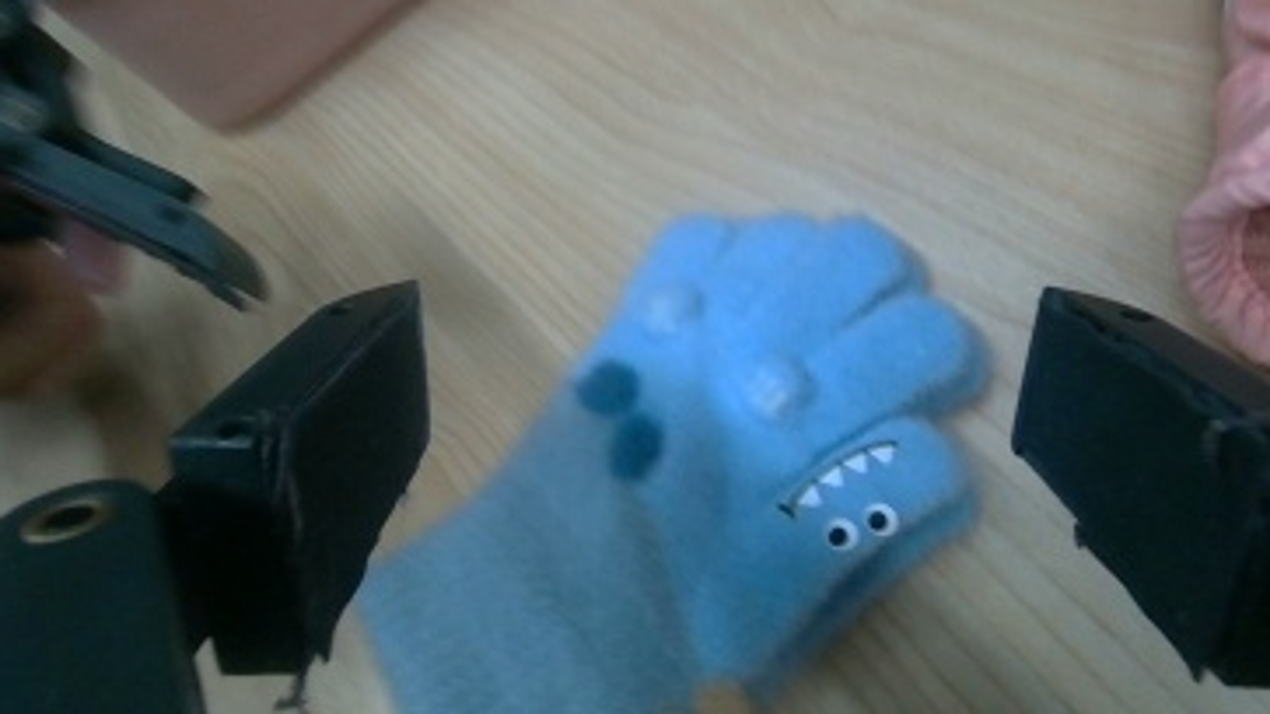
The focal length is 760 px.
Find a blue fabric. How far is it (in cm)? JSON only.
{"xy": [732, 484], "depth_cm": 15.1}
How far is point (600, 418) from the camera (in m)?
0.158
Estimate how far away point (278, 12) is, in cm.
27.4
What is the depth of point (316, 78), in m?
0.300
